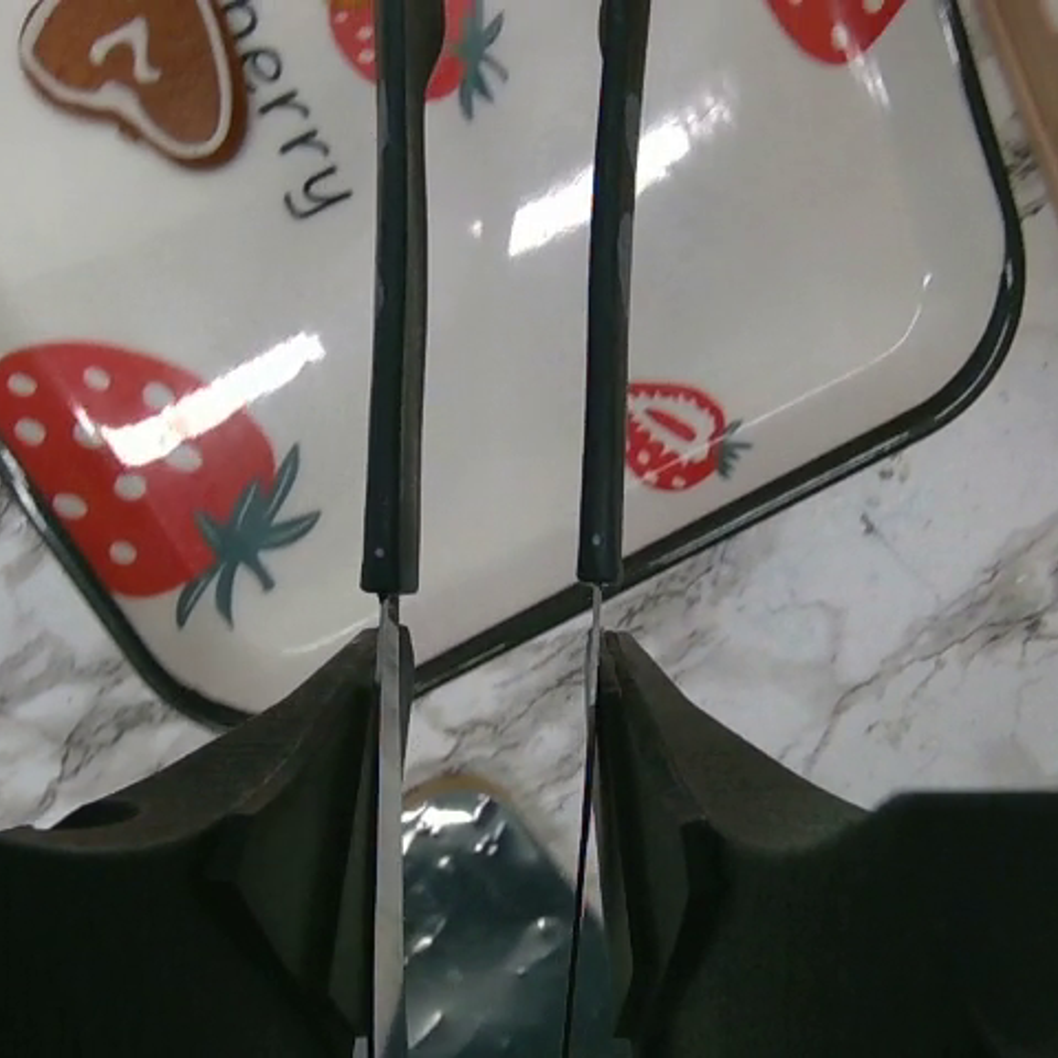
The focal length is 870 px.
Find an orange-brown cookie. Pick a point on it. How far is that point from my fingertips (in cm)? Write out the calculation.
Where the fingertips would meet: pixel (496, 649), depth ≈ 14.9 cm
Orange-brown cookie: pixel (148, 67), depth ≈ 19.9 cm
Ahead = object depth - fingertip depth = 19.9 - 14.9 = 5.0 cm
Right of the fingertips ≈ -8.4 cm
Down from the fingertips ≈ -12.9 cm
Distance = sqrt(ahead^2 + right^2 + down^2) = sqrt(5.0^2 + (-8.4)^2 + (-12.9)^2) = 16.2 cm
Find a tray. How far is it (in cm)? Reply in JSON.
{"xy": [100, 203], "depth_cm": 21.1}
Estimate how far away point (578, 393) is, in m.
0.240
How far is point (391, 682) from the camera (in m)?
0.128
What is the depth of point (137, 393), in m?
0.224
